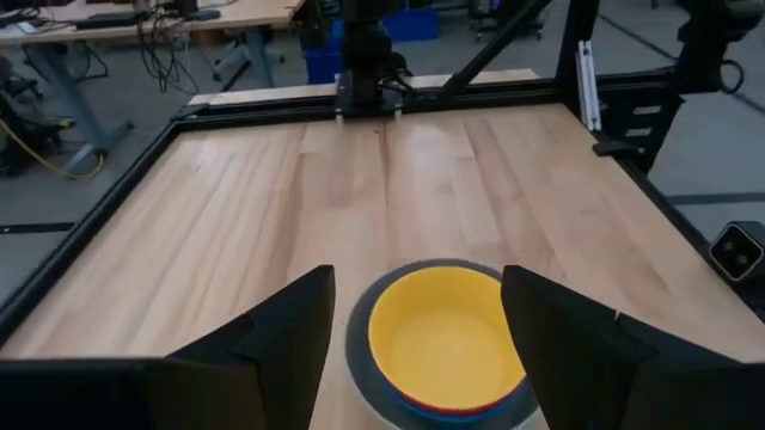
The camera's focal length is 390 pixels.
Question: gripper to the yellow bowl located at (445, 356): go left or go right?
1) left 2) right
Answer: 2

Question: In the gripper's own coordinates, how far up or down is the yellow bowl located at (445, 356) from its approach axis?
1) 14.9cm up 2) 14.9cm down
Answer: 2

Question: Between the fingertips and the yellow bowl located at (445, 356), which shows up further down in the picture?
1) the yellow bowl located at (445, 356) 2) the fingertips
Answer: 1

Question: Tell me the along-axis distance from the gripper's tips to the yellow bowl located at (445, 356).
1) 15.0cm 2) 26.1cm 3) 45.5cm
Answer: 1

